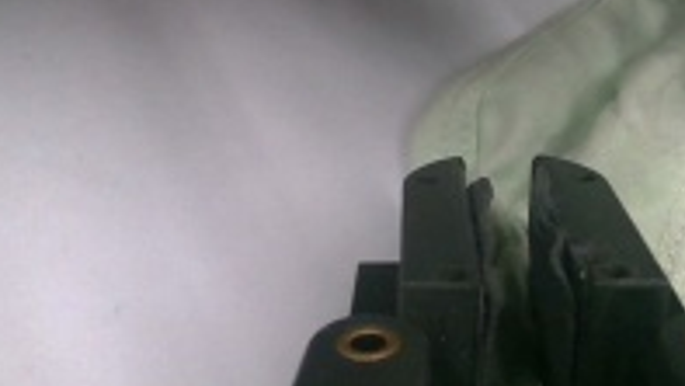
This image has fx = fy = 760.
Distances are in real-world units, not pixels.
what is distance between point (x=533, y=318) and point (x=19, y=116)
8.9 cm
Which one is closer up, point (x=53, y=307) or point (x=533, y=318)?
point (x=533, y=318)
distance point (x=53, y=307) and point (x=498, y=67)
7.1 cm
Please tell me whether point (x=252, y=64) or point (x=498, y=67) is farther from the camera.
point (x=252, y=64)
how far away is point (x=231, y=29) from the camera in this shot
13.5 cm
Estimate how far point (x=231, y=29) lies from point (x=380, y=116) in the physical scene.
3.2 cm
